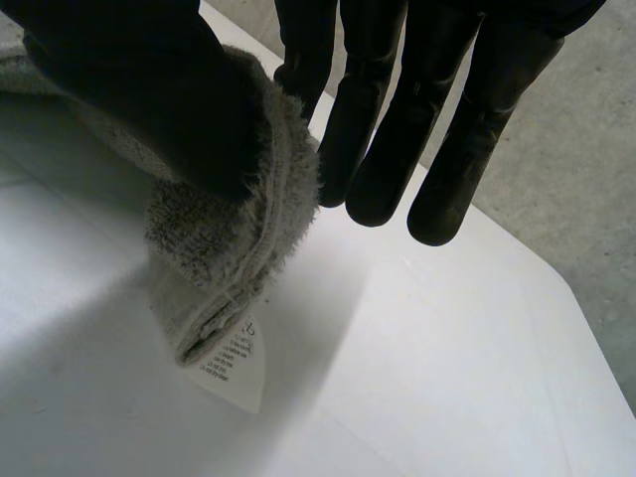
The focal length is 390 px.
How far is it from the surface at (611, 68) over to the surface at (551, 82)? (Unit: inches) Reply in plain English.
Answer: That's roughly 2.8 in.
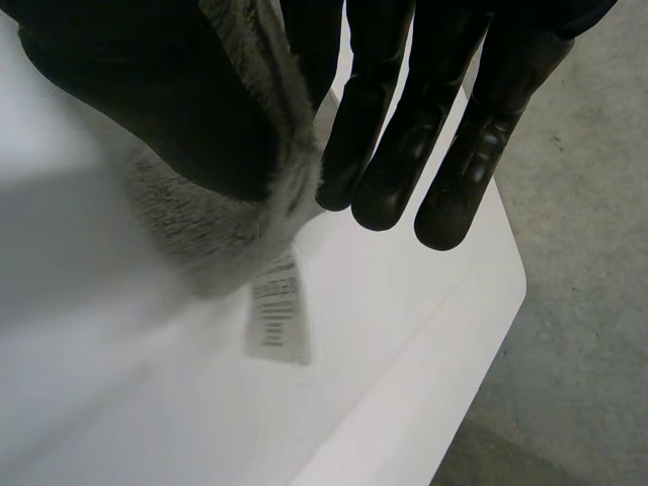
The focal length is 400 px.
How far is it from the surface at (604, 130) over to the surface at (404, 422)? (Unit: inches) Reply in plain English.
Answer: That's roughly 20.4 in.
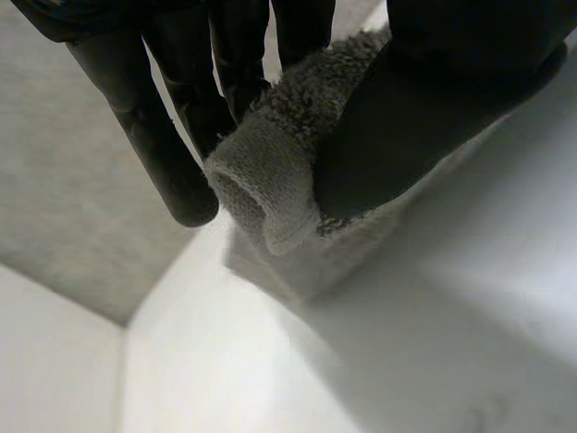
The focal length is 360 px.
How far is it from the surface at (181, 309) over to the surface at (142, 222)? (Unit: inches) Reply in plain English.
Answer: That's roughly 8.6 in.
